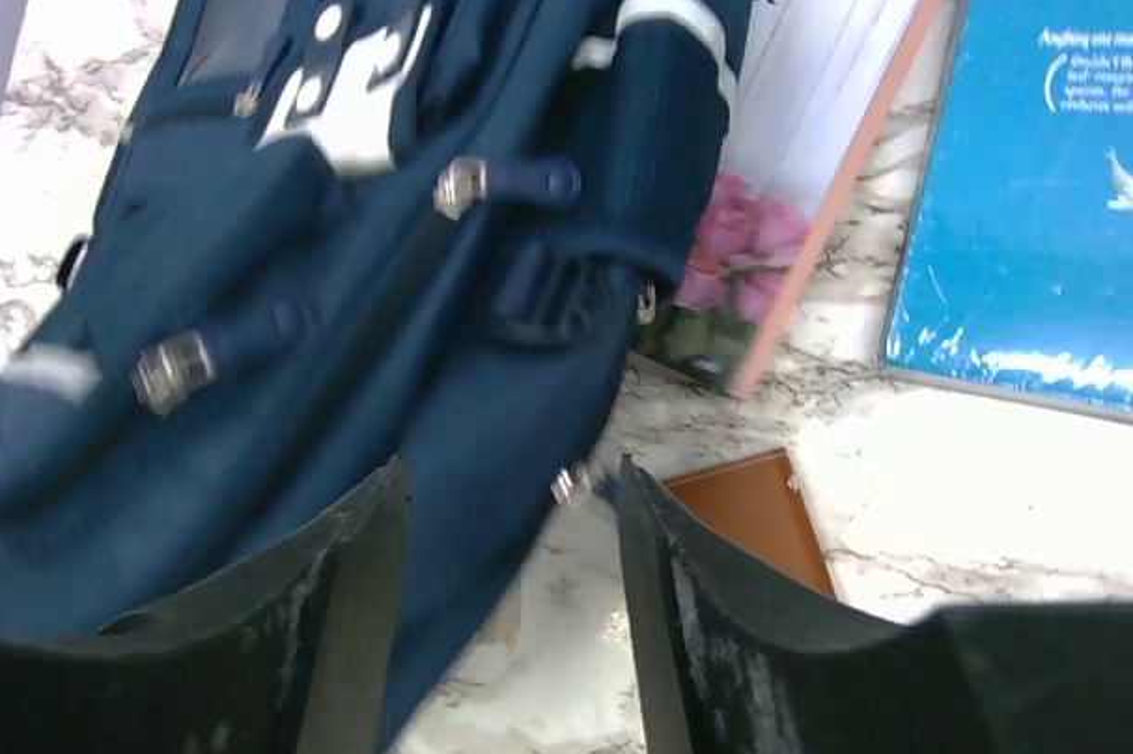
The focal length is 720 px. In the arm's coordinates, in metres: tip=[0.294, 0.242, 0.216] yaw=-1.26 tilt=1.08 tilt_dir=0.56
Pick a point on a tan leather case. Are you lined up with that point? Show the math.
Tan leather case: at (749, 501)
Going straight down, the gripper lands at: (701, 487)
Error right in the picture ≈ 0.021 m
Error up in the picture ≈ -0.006 m
Picture right, in the arm's axes = (cos(yaw), sin(yaw)) = (cos(-1.26), sin(-1.26)) = (0.306, -0.952)
Picture up, in the arm's axes = (-sin(yaw), cos(yaw)) = (0.952, 0.306)
Move = error right · picture right + error up · picture up = 0.021 · (0.306, -0.952) + (-0.006) · (0.952, 0.306) = (0.001, -0.022) m
Goal = tip + move = (0.294, 0.242) + (0.001, -0.022) = (0.295, 0.220) m
Length of the move = √(0.001² + (-0.022)²) = 0.022 m
Lined up (within 0.02 m)? 0.022 ≥ 0.02, so no
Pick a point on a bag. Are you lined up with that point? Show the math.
Bag: at (413, 165)
Going straight down, the gripper lands at: (701, 487)
Error right in the picture ≈ -0.057 m
Error up in the picture ≈ 0.102 m
Picture right, in the arm's axes = (cos(yaw), sin(yaw)) = (cos(-1.26), sin(-1.26)) = (0.306, -0.952)
Picture up, in the arm's axes = (-sin(yaw), cos(yaw)) = (0.952, 0.306)
Move = error right · picture right + error up · picture up = -0.057 · (0.306, -0.952) + 0.102 · (0.952, 0.306) = (0.080, 0.085) m
Goal = tip + move = (0.294, 0.242) + (0.080, 0.085) = (0.374, 0.327) m
Length of the move = √(0.080² + 0.085²) = 0.117 m
Lined up (within 0.02 m)? 0.117 ≥ 0.02, so no
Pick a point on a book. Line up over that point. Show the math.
Book: at (844, 10)
Going straight down, the gripper lands at: (701, 487)
Error right in the picture ≈ 0.075 m
Error up in the picture ≈ 0.201 m
Picture right, in the arm's axes = (cos(yaw), sin(yaw)) = (cos(-1.26), sin(-1.26)) = (0.306, -0.952)
Picture up, in the arm's axes = (-sin(yaw), cos(yaw)) = (0.952, 0.306)
Move = error right · picture right + error up · picture up = 0.075 · (0.306, -0.952) + 0.201 · (0.952, 0.306) = (0.214, -0.010) m
Goal = tip + move = (0.294, 0.242) + (0.214, -0.010) = (0.508, 0.232) m
Length of the move = √(0.214² + (-0.010)²) = 0.214 m
Already lined up (within 0.02 m)? 0.214 ≥ 0.02, so no
